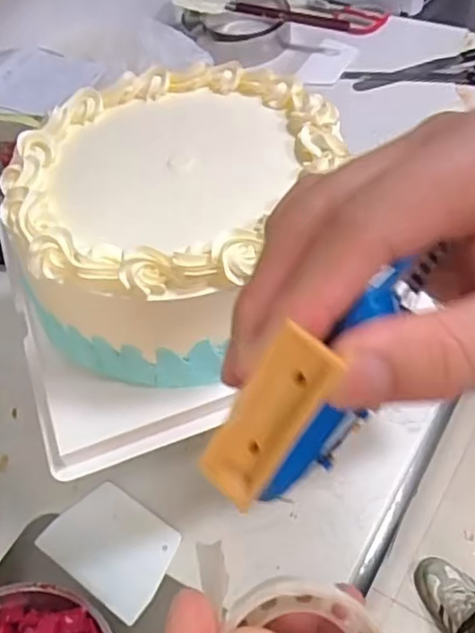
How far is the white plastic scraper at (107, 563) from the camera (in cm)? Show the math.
Edge pixels: (60, 514), (154, 597)
Real span ≈ 12.6 cm
Span in the image = √((154 − 60)² + (597 − 514)²) = 125 px
Focal length ≈ 620 px
Distance = focal length × real span / span in the image = 620 × 12.6 / 125 = 62.5 cm
